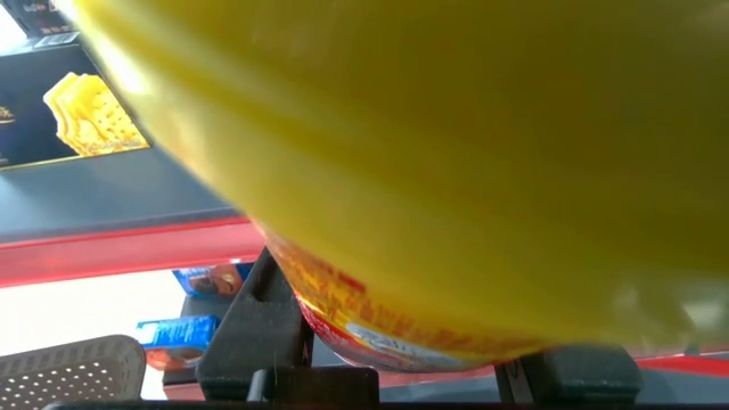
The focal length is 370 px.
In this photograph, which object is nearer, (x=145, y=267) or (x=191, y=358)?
(x=145, y=267)

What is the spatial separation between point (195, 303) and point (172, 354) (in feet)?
0.284

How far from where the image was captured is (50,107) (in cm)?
29.3

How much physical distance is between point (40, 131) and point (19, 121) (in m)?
0.014

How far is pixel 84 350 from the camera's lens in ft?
0.852

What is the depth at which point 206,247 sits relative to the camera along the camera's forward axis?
287 mm

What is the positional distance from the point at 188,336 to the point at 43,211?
28.1cm

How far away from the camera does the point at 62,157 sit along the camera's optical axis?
327mm

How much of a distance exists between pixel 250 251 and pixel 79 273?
0.137m

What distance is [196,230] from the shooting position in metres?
0.281

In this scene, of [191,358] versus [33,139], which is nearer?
[33,139]

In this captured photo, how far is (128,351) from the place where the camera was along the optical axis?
26.3 centimetres

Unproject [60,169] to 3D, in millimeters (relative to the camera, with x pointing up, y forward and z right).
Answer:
(36, 325, -263)

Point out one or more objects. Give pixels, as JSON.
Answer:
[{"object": "mesh basket", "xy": [68, 370]}]

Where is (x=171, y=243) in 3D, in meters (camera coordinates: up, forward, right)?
(-0.025, 0.284, -0.145)

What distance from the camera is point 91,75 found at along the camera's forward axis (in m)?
0.279

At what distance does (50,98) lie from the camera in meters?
0.287
